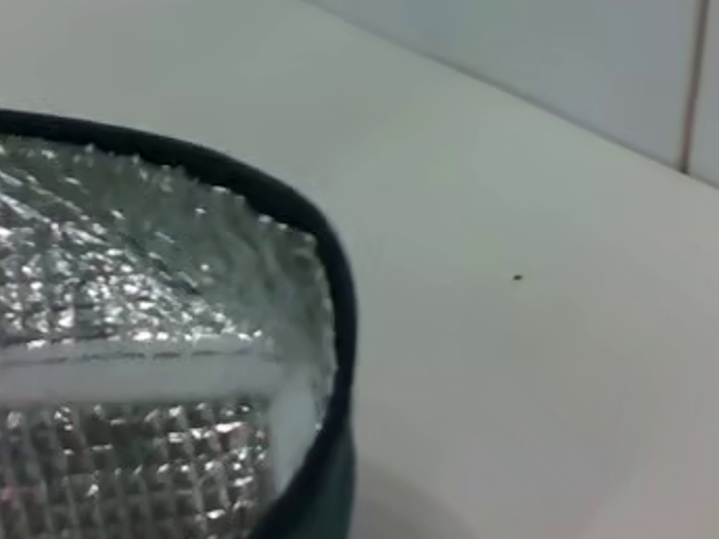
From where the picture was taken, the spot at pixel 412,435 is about 13.0 in away.
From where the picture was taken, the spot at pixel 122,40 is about 18.5 in away.
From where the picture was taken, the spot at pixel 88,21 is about 18.9 in away.
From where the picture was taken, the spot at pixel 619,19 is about 14.6 in away.
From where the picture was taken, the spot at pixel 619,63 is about 15.1 in away.
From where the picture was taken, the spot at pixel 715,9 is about 13.7 in away.
